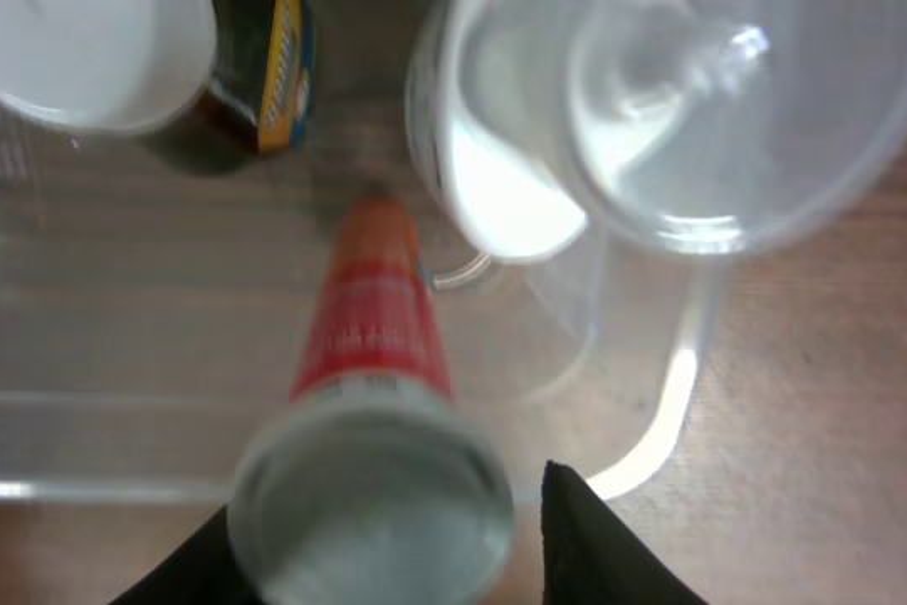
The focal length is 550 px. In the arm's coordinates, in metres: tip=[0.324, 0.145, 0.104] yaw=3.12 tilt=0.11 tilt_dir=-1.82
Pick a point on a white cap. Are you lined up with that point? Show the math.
White cap: pixel (91, 64)
Going straight down, the gripper lands at: (385, 297)
Gap right in the image ~ -0.040 m
Gap up in the image ~ 0.069 m
Image right, in the arm's axes = (cos(yaw), sin(yaw)) = (cos(3.12), sin(3.12)) = (-1.000, 0.022)
Image up, in the arm's axes = (-sin(yaw), cos(yaw)) = (-0.022, -1.000)
Move = gap right * image right + gap up * image up = -0.040 * (-1.000, 0.022) + 0.069 * (-0.022, -1.000) = (0.038, -0.070) m
Goal = tip + move = (0.324, 0.145) + (0.038, -0.070) = (0.362, 0.075) m
Distance to move = sqrt(0.038**2 + (-0.070)**2) = 0.080 m
Lined up (within 0.02 m)? 0.080 >= 0.02, so no
